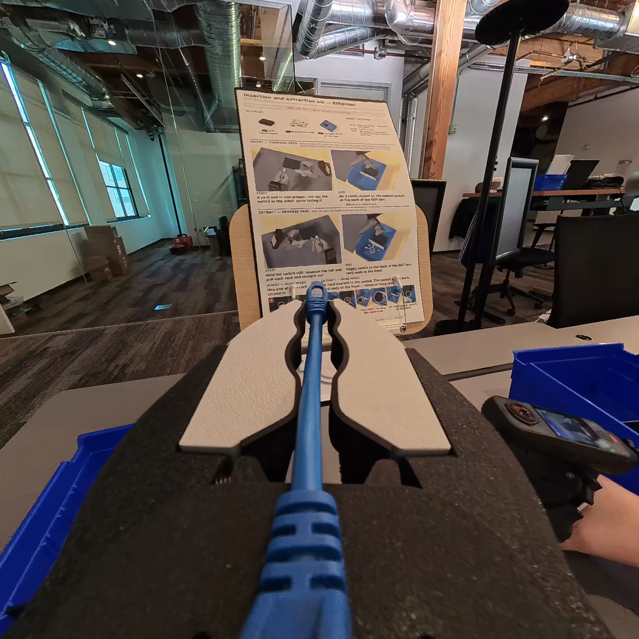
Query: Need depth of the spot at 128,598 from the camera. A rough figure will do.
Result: In camera coordinates, the spot at 128,598 has a depth of 4 cm.
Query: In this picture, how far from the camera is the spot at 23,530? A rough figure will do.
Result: From the viewpoint of this photo, the spot at 23,530 is 22 cm away.
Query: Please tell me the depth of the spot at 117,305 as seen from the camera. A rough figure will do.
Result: The spot at 117,305 has a depth from the camera of 315 cm.
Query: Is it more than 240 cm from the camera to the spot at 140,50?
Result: Yes
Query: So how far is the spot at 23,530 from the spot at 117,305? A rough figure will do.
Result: Between the spot at 23,530 and the spot at 117,305, the distance is 364 cm.
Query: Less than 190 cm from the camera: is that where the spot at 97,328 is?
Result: No
